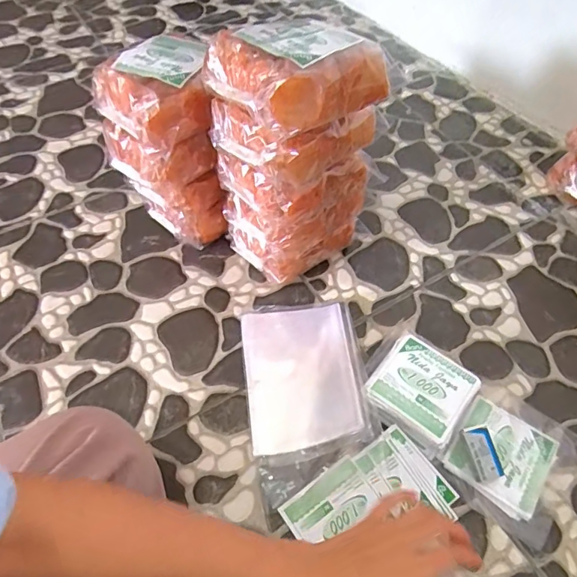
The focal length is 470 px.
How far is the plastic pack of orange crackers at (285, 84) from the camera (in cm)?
45.4
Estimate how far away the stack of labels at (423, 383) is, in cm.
53.6
